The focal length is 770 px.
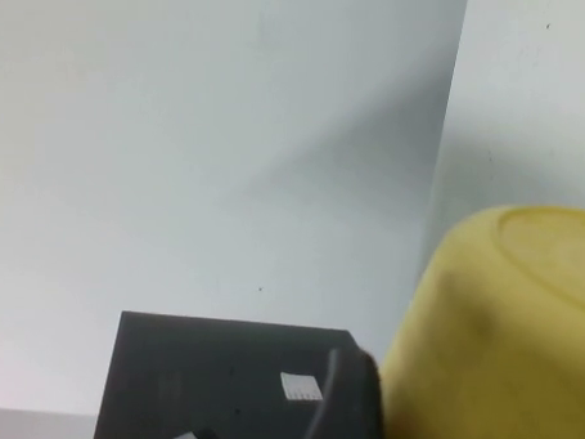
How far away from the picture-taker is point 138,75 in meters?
1.199

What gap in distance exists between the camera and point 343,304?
1.351 metres

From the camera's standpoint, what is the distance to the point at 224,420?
0.753 metres

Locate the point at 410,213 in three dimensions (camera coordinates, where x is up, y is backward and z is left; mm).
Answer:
(11, -1312, -199)

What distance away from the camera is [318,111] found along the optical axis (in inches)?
49.16

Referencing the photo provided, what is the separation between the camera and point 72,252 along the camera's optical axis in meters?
1.267

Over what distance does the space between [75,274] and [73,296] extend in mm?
39

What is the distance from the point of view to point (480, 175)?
3.204 feet

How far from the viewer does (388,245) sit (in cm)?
132.6

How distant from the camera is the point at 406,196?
4.275 feet

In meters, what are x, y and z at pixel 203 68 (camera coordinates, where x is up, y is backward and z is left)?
(0.237, -1.210, 0.139)

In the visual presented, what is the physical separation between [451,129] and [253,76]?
1.082 feet

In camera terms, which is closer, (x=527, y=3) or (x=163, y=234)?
(x=527, y=3)

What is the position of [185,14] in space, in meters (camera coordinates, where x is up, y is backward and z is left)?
(0.314, -1.181, 0.163)

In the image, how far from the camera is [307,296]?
1.341 metres

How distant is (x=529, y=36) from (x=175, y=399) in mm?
556

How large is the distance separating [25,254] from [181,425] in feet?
2.051

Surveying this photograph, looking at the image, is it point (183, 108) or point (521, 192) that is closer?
point (521, 192)

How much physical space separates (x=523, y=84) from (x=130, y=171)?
2.094ft

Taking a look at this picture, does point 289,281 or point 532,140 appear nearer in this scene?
point 532,140

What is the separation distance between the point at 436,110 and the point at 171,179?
44.5 centimetres
